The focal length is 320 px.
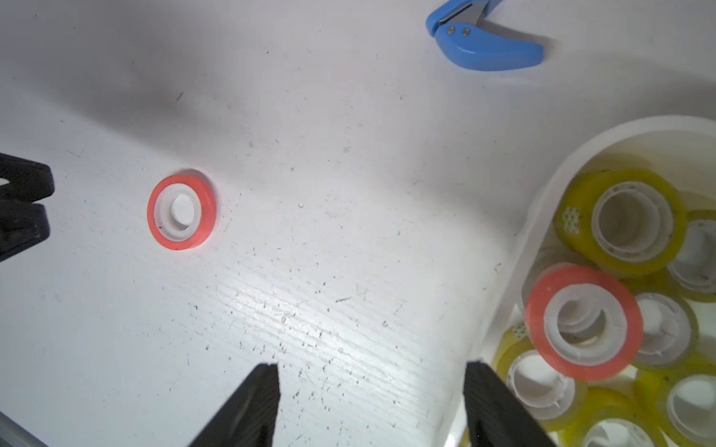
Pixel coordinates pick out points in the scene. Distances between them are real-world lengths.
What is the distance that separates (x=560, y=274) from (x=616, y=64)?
12.4 centimetres

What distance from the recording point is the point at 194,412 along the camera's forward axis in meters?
0.250

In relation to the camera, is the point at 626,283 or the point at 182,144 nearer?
the point at 626,283

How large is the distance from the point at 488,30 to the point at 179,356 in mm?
304

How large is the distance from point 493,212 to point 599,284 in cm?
6.4

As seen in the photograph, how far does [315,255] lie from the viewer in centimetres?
22.6

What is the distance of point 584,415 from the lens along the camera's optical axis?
183 mm

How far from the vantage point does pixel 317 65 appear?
0.719 ft

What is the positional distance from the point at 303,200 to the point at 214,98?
0.328 feet

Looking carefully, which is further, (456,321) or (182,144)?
(182,144)

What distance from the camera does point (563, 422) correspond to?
0.602ft

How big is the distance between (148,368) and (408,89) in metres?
0.270

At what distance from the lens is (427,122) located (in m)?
0.207

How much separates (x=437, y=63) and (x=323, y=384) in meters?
0.215

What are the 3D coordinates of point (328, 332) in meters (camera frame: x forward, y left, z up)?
(0.226, 0.020, -0.068)

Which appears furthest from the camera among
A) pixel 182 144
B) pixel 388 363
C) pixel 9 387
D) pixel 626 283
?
pixel 9 387

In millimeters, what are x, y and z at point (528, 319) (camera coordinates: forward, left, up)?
(176, -92, -48)

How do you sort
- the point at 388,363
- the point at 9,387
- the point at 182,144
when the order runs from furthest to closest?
the point at 9,387
the point at 182,144
the point at 388,363

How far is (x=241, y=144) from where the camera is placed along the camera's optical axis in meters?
0.233

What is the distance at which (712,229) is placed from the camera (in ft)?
0.546

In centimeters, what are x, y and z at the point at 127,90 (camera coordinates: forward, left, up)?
(25.0, 18.0, 9.8)

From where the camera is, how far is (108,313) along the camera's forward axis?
261 mm
